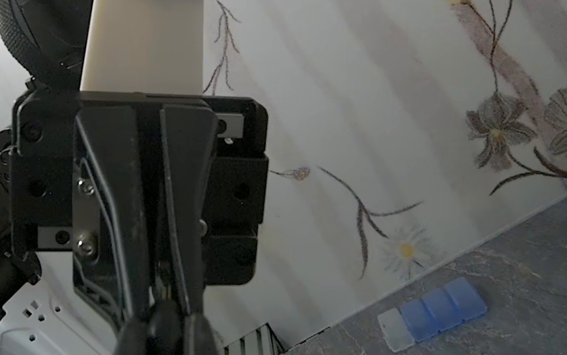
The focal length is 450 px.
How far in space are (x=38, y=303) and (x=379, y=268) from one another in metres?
0.516

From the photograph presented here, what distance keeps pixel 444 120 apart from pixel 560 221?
16.5 centimetres

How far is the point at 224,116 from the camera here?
168 millimetres

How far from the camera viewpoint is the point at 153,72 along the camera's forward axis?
0.527 ft

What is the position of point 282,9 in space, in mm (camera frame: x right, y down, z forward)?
(-2, -226, 653)

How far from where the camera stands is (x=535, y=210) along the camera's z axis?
0.773 meters

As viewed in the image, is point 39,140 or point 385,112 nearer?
point 39,140

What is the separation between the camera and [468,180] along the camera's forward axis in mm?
753

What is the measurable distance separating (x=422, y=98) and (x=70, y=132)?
2.039ft

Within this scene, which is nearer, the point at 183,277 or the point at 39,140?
the point at 183,277

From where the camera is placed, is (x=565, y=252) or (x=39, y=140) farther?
(x=565, y=252)

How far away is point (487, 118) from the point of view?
2.392 ft

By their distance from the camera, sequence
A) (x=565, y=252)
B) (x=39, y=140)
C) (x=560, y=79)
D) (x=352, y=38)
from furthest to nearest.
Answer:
(x=560, y=79) > (x=352, y=38) > (x=565, y=252) > (x=39, y=140)

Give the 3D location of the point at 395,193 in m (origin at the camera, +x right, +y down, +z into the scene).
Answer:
(0.151, 0.014, 0.749)

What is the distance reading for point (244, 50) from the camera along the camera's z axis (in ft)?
2.178

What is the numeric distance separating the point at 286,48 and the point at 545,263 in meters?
0.377

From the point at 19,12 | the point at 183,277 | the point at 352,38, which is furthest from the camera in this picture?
the point at 352,38

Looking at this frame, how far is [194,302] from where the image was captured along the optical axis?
0.101 metres

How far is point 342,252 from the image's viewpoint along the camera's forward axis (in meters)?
0.770

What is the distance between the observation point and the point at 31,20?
0.717ft

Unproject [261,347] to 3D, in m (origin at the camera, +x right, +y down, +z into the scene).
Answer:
(-0.043, 0.232, 0.750)

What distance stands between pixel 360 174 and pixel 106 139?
62.1 centimetres

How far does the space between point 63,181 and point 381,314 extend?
1.929 ft
